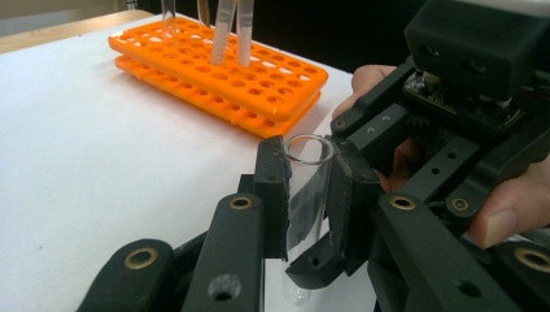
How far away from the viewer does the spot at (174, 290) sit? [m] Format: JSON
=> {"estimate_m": 0.062}
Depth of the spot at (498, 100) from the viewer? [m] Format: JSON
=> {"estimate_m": 0.110}
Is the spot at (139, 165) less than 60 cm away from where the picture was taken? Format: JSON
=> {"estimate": true}
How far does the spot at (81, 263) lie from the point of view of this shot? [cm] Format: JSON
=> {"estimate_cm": 18.3}
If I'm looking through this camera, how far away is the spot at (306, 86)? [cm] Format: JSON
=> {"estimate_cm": 30.6}
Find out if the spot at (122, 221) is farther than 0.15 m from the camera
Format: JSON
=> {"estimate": true}
